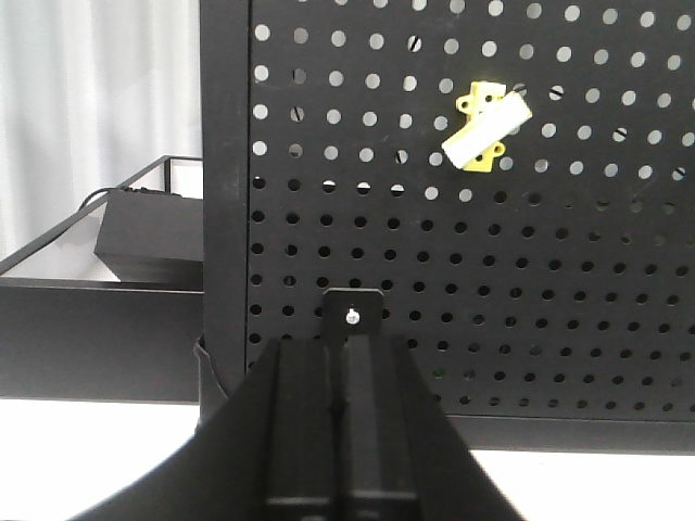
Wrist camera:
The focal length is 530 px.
Say which is nearer to the lens: the spot at pixel [374, 115] or the spot at pixel [175, 106]. Answer: the spot at pixel [374, 115]
Give the depth of the pale curtain @ [87, 87] relative to the camera. Give it in cm. Answer: 89.4 cm
Tell me the distance from the viewpoint to the yellow knob @ [485, 127]. Give it in cm. Answer: 22.0 cm
Checking: how far is the yellow knob @ [485, 127] from the pale curtain @ [87, 87]? Give it in cm. Answer: 85.0 cm
From this vantage point, how far off is the black box @ [146, 241]? Give it in cm. Answer: 29.8 cm
Does the spot at pixel [124, 494] lie beyond 9 cm of the camera? (yes/no) Answer: no
Tell me which of the spot at pixel [656, 337] and the spot at pixel [285, 376] is more distant from the lens. Answer: the spot at pixel [656, 337]
distance camera the spot at pixel [573, 341]
Give it in cm. Answer: 27.1 cm
